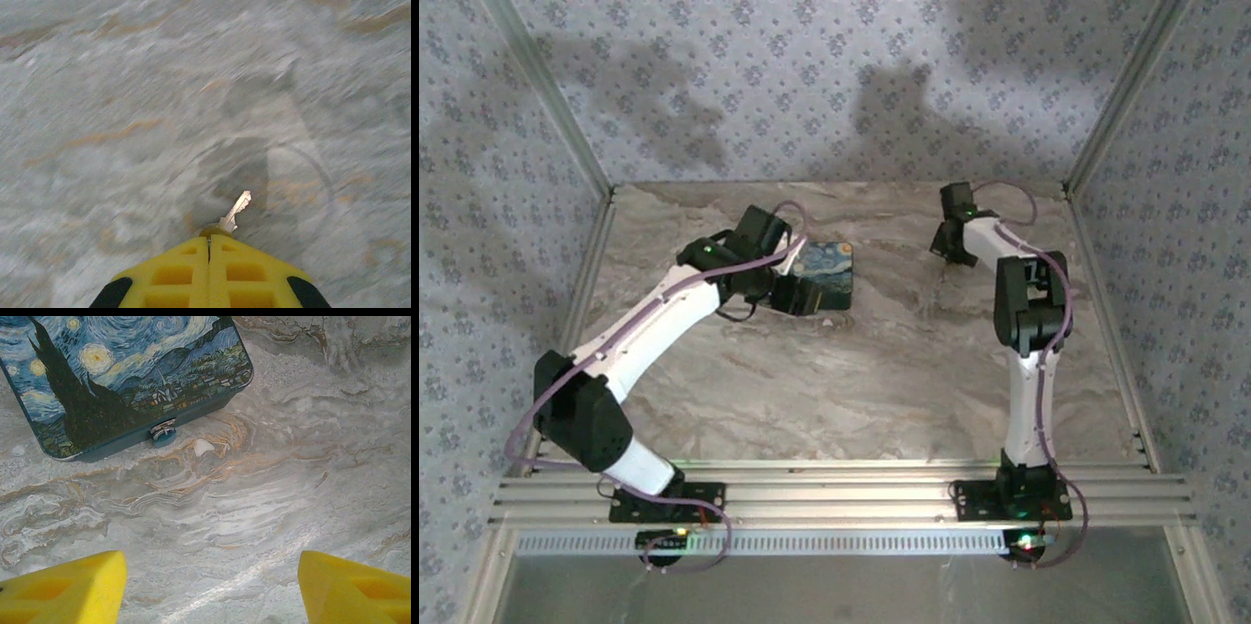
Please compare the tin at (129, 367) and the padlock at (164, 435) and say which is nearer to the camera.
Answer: tin
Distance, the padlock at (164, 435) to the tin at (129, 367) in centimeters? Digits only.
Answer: 6.9
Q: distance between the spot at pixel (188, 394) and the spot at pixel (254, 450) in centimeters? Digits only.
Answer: 11.7
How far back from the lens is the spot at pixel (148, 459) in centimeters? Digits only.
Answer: 26.3
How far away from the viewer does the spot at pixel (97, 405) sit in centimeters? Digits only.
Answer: 18.4
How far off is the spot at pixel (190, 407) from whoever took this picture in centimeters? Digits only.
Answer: 19.7
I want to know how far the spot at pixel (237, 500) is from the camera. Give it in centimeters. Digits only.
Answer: 28.0
